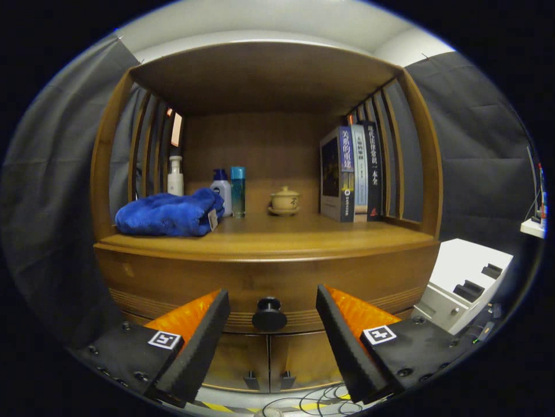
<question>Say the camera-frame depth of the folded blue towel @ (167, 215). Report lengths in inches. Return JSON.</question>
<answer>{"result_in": 9.8}</answer>
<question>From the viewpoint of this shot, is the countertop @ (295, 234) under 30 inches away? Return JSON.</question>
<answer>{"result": true}</answer>
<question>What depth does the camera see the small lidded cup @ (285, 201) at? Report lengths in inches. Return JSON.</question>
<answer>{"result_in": 19.3}</answer>
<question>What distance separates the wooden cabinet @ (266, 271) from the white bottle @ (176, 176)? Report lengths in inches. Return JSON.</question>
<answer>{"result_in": 15.7}</answer>
